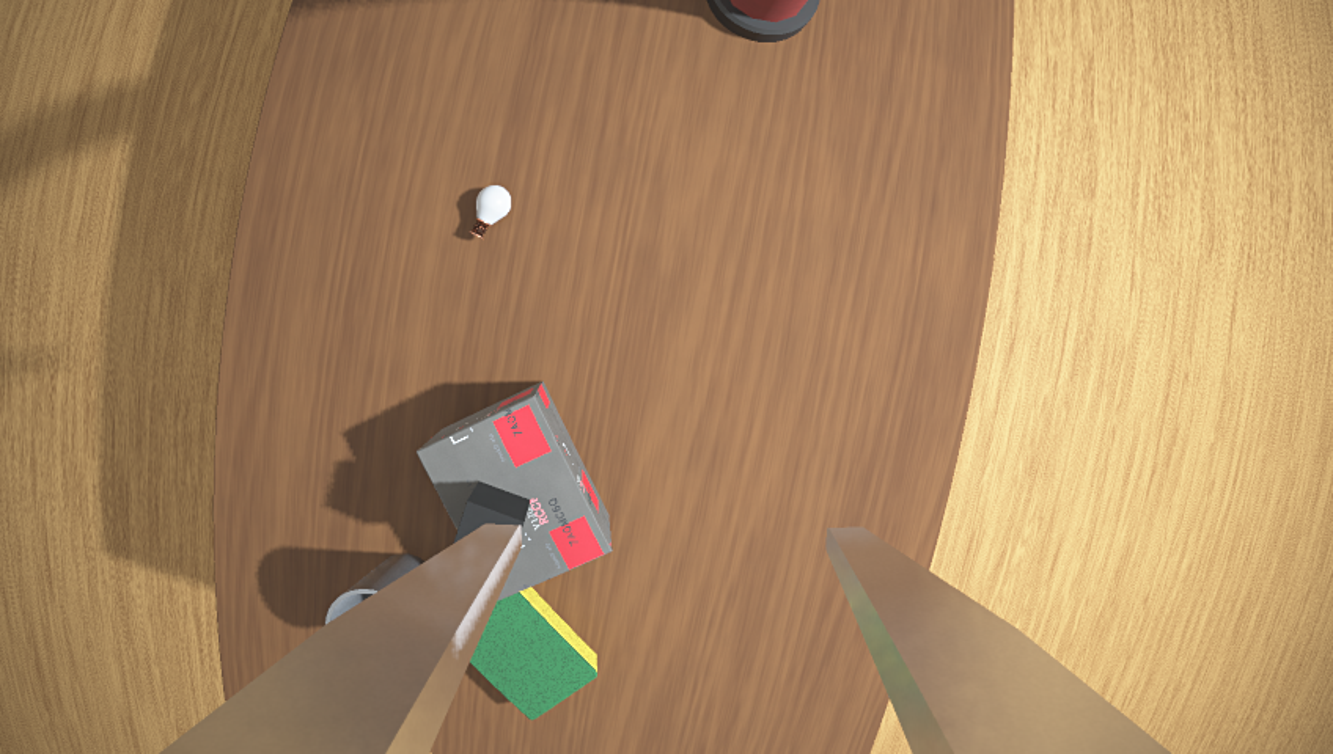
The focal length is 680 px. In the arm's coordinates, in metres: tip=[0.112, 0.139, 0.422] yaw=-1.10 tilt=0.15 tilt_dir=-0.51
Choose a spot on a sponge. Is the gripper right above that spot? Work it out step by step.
Sponge: at (532, 654)
Spot straight below the gripper: (614, 372)
Offset right in the image ~ -0.068 m
Offset up in the image ~ -0.212 m
Image right, in the arm's axes = (cos(yaw), sin(yaw)) = (cos(-1.10), sin(-1.10)) = (0.454, -0.891)
Image up, in the arm's axes = (-sin(yaw), cos(yaw)) = (0.891, 0.454)
Move = offset right * image right + offset up * image up = -0.068 * (0.454, -0.891) + (-0.212) * (0.891, 0.454) = (-0.220, -0.036) m
New position = tip + move = (0.112, 0.139) + (-0.220, -0.036) = (-0.108, 0.103) m
Distance to move = sqrt((-0.220)**2 + (-0.036)**2) = 0.223 m
Lined up (within 0.02 m)? 0.223 >= 0.02, so no
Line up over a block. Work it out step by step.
Block: at (491, 509)
Spot straight below the gripper: (614, 372)
Offset right in the image ~ -0.075 m
Offset up in the image ~ -0.066 m
Image right, in the arm's axes = (cos(yaw), sin(yaw)) = (cos(-1.10), sin(-1.10)) = (0.454, -0.891)
Image up, in the arm's axes = (-sin(yaw), cos(yaw)) = (0.891, 0.454)
Move = offset right * image right + offset up * image up = -0.075 * (0.454, -0.891) + (-0.066) * (0.891, 0.454) = (-0.093, 0.037) m
New position = tip + move = (0.112, 0.139) + (-0.093, 0.037) = (0.019, 0.176) m
Distance to move = sqrt((-0.093)**2 + 0.037**2) = 0.100 m
Lined up before moving (within 0.02 m)? 0.100 >= 0.02, so no
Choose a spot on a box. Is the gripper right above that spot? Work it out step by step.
Box: at (525, 470)
Spot straight below the gripper: (614, 372)
Offset right in the image ~ -0.059 m
Offset up in the image ~ -0.054 m
Image right, in the arm's axes = (cos(yaw), sin(yaw)) = (cos(-1.10), sin(-1.10)) = (0.454, -0.891)
Image up, in the arm's axes = (-sin(yaw), cos(yaw)) = (0.891, 0.454)
Move = offset right * image right + offset up * image up = -0.059 * (0.454, -0.891) + (-0.054) * (0.891, 0.454) = (-0.075, 0.028) m
New position = tip + move = (0.112, 0.139) + (-0.075, 0.028) = (0.037, 0.167) m
Distance to move = sqrt((-0.075)**2 + 0.028**2) = 0.080 m
Lined up (within 0.02 m)? 0.080 >= 0.02, so no
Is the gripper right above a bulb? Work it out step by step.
Bulb: at (491, 208)
Spot straight below the gripper: (614, 372)
Offset right in the image ~ -0.088 m
Offset up in the image ~ 0.118 m
Image right, in the arm's axes = (cos(yaw), sin(yaw)) = (cos(-1.10), sin(-1.10)) = (0.454, -0.891)
Image up, in the arm's axes = (-sin(yaw), cos(yaw)) = (0.891, 0.454)
Move = offset right * image right + offset up * image up = -0.088 * (0.454, -0.891) + 0.118 * (0.891, 0.454) = (0.065, 0.132) m
New position = tip + move = (0.112, 0.139) + (0.065, 0.132) = (0.177, 0.271) m
Distance to move = sqrt(0.065**2 + 0.132**2) = 0.147 m
Lined up (within 0.02 m)? 0.147 >= 0.02, so no
